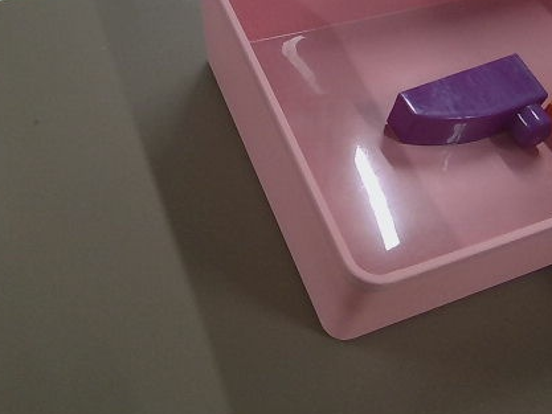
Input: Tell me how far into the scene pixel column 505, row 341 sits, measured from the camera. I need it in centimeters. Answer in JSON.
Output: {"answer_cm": 33.9}
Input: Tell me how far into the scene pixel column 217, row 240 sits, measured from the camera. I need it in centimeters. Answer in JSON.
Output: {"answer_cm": 35.7}
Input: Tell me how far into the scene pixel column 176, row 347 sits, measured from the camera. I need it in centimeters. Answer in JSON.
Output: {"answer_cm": 32.5}
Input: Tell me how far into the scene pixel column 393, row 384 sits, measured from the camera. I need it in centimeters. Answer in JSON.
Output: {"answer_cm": 32.3}
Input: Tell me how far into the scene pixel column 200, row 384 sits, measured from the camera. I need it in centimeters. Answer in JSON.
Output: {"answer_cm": 31.6}
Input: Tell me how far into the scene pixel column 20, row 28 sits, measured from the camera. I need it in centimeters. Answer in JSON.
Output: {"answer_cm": 43.0}
